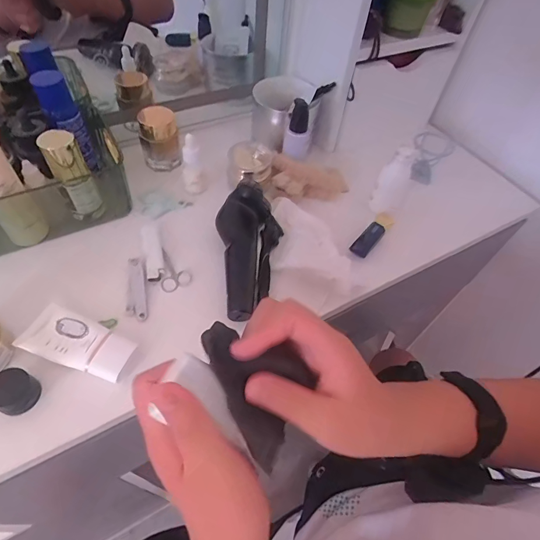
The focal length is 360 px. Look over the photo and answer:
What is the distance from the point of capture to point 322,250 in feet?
1.393

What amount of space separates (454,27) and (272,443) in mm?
584

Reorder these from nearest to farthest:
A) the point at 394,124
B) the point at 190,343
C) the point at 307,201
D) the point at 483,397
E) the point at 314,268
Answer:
the point at 483,397 < the point at 190,343 < the point at 314,268 < the point at 307,201 < the point at 394,124

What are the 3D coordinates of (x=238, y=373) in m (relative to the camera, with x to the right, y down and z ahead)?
(-0.020, 0.065, 0.223)

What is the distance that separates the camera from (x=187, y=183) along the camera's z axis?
0.481 metres

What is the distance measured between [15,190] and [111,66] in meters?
0.421

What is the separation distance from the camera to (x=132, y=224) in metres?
0.449

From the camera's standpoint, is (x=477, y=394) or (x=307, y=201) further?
(x=307, y=201)

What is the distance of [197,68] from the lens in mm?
653

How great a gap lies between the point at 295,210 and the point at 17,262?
342 mm

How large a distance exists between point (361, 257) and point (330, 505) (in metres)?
0.268

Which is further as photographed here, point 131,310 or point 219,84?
point 219,84

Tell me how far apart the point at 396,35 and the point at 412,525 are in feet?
1.761

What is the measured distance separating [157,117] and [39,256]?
0.228 m

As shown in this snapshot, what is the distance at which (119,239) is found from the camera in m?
0.431

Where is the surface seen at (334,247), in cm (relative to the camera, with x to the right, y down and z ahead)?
(7.9, -2.7, 43.3)

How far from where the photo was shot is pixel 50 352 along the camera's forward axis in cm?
33.3

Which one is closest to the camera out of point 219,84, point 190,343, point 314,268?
point 190,343

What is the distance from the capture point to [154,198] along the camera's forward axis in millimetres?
484

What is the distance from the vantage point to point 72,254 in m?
0.425

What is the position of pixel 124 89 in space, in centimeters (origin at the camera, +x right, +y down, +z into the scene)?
(-21.6, -26.8, 52.4)

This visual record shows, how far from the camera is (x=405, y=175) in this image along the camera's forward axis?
0.534 meters
